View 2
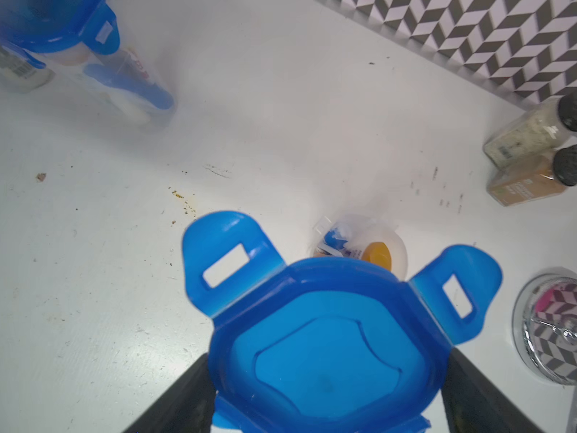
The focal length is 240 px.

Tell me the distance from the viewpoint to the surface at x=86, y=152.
Looks like 33.7 cm.
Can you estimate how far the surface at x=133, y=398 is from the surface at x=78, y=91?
Close to 35.9 cm.
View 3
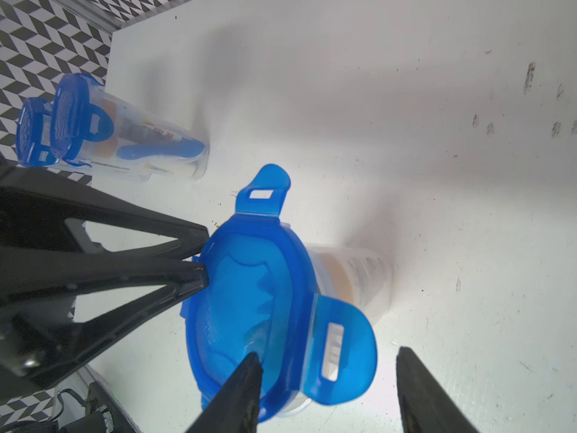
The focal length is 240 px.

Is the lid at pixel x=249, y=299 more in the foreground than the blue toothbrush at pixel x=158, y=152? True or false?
True
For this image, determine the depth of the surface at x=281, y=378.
Its depth is about 9.8 cm.
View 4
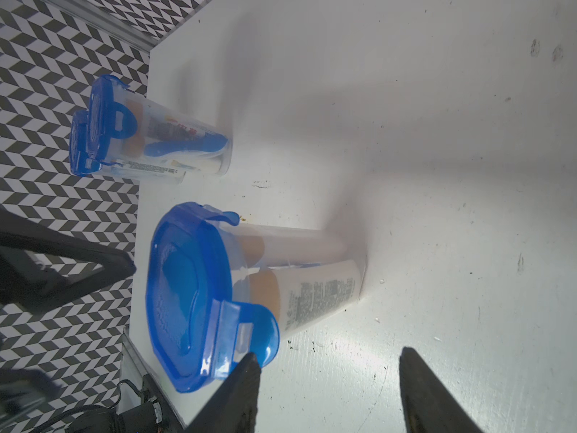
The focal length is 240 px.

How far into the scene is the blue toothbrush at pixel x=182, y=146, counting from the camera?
Its depth is about 32.7 cm.
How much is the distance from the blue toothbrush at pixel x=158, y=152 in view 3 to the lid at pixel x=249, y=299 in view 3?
roughly 28.0 cm
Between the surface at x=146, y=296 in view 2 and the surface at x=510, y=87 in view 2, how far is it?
Somewhere around 60.4 cm.
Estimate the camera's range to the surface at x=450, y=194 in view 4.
16.5 cm or so.
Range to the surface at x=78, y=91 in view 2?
Depth: 34.7 cm.
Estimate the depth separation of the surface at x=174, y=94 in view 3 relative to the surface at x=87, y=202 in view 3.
Estimated 32.8 cm.
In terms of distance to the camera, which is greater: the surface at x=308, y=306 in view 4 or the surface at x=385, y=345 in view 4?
Looks like the surface at x=385, y=345 in view 4.
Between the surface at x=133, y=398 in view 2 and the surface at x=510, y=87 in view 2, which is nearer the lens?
Pretty sure it's the surface at x=133, y=398 in view 2.
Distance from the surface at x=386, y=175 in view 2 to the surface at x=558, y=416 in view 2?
Close to 42.7 cm.
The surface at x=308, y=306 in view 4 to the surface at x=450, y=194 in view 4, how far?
Somewhere around 12.6 cm.
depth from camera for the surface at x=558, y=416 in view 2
Roughly 30.5 cm.
